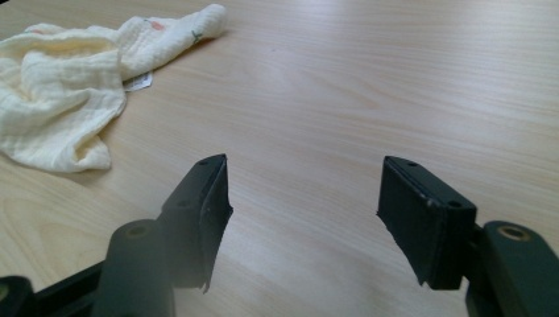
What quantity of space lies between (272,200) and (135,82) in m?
0.180

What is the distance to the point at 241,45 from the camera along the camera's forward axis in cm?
26.8

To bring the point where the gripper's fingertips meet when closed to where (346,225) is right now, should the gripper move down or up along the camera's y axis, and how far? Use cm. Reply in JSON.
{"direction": "down", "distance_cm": 2.7}

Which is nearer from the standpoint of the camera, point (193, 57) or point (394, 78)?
point (394, 78)

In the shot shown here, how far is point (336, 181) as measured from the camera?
159mm

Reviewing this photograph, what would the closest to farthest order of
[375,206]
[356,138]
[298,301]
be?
[298,301] → [375,206] → [356,138]

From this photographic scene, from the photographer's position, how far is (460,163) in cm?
15.6

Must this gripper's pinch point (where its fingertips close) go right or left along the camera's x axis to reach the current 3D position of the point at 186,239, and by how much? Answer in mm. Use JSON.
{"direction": "left", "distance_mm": 31}

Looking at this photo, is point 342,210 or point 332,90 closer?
point 342,210

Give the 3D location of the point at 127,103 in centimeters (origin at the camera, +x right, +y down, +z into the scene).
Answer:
(-12.4, -4.4, 23.3)

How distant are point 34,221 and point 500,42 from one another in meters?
0.344

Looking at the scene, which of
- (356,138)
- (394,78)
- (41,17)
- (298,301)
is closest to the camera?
(298,301)

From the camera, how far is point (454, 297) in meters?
0.116

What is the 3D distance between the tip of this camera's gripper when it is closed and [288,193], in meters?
0.048

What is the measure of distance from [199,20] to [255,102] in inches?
4.90

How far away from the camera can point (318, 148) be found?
17.6cm

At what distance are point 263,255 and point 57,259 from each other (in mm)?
110

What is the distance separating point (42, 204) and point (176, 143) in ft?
0.286

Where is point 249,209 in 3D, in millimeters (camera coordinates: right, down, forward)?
(-16, 28, 155)

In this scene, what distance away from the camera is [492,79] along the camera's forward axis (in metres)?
0.195

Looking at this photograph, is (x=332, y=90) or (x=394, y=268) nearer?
(x=394, y=268)

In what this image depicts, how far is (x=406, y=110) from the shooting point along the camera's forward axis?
0.613 ft

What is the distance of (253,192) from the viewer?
0.532ft

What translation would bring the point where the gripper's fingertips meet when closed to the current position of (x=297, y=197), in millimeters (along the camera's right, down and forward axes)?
(1, 15, 43)

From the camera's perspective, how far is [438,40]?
0.233 m

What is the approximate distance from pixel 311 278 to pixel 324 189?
0.048 m

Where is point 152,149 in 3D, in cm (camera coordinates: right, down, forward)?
(-8.6, -0.6, 19.4)
